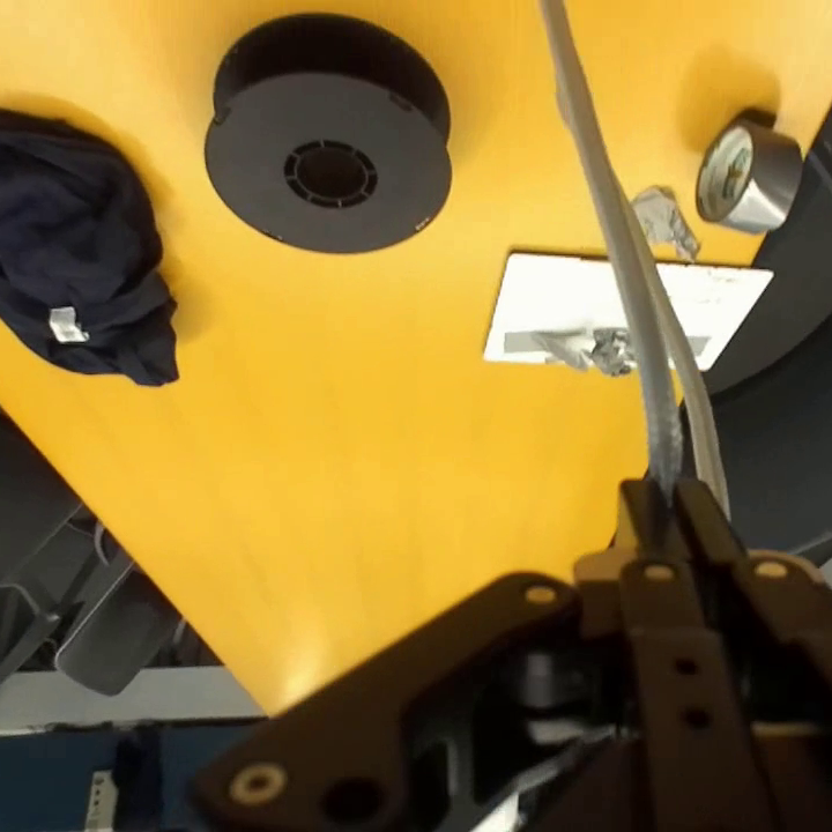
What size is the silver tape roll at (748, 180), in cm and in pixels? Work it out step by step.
Real span ≈ 8.8 cm
Opposite edges: (732, 227), (766, 126)
Span in the image = √((766 − 732)² + (227 − 126)²) = 107 px
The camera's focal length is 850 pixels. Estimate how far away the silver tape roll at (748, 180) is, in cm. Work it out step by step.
Distance = focal length × real span / span in the image = 850 × 8.8 / 107 = 69.9 cm
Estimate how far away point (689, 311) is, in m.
1.027
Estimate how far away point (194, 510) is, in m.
1.433
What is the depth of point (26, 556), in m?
1.351
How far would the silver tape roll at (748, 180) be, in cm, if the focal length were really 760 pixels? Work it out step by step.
Distance = focal length × real span / span in the image = 760 × 8.8 / 107 = 62.5 cm
